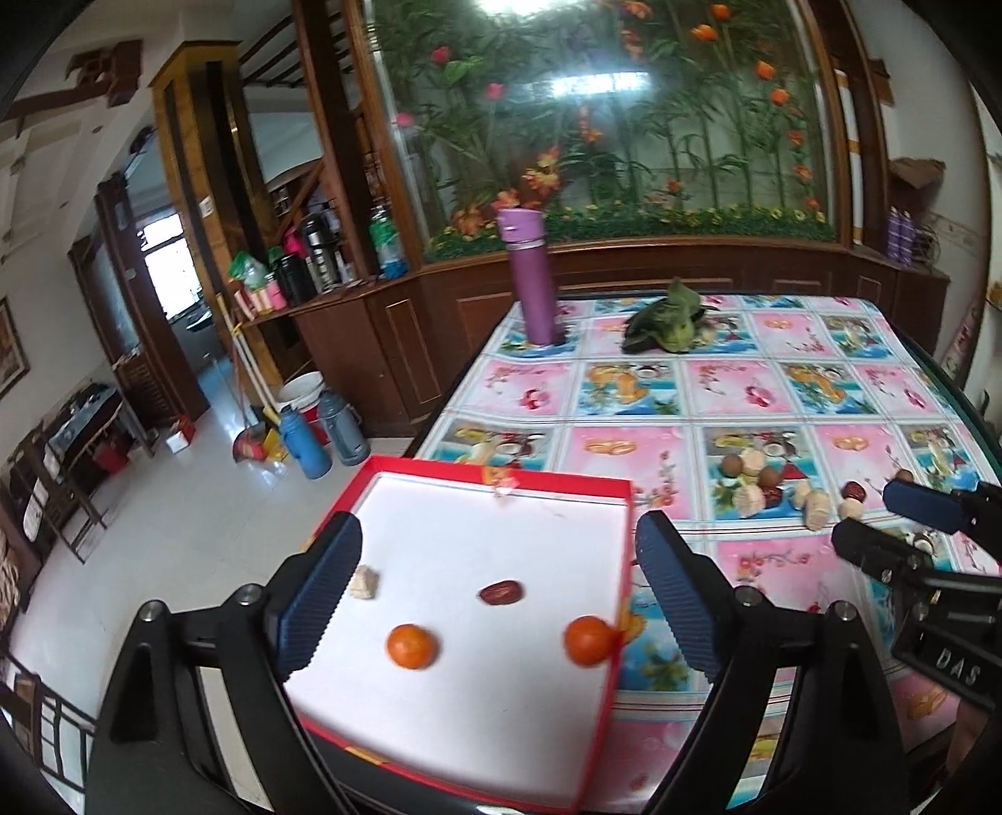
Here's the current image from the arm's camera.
Looking at the picture, what's the actual width of the purple flask at x=530, y=276? I need it in metres. Number only. 0.061
Figure out whether the red-rimmed white tray at x=476, y=709 or the dark red date at x=500, y=591 is nearer the camera. red-rimmed white tray
Figure out whether the purple flask at x=530, y=276 or the pale beige chunk at x=365, y=583 is nearer the camera. pale beige chunk
Compute the depth of the green leafy vegetable at x=667, y=320 in camera coordinates. I need it in metres. Number only. 0.471
